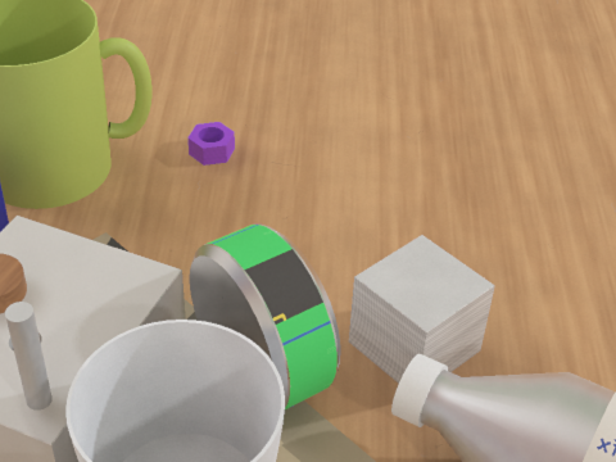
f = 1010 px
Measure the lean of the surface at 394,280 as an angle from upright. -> 90 deg
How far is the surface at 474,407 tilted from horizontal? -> 39 deg
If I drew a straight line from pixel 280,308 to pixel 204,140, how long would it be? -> 0.234 m
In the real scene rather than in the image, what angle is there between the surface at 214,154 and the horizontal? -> 90 deg
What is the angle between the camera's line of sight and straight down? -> 48 deg
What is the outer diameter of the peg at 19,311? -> 0.011 m
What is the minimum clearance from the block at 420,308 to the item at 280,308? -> 0.033 m
